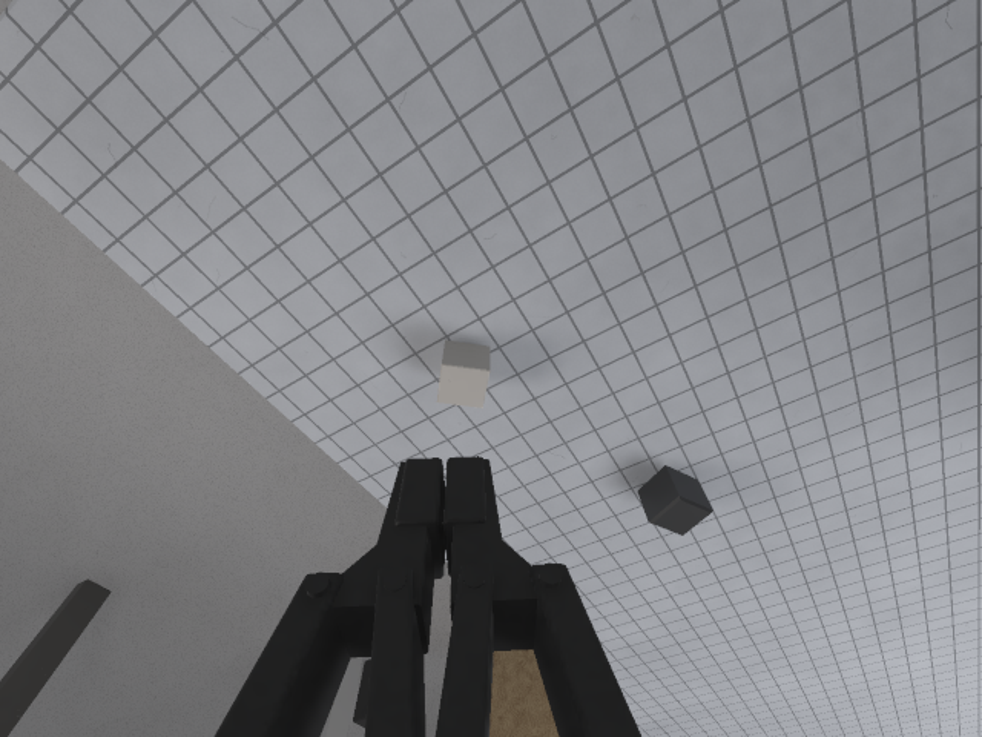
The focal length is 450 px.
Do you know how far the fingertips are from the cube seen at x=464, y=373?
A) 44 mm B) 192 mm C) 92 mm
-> C
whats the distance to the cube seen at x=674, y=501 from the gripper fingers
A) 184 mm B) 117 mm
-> A
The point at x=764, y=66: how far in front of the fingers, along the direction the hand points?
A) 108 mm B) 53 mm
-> A
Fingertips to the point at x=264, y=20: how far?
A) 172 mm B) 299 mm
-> A
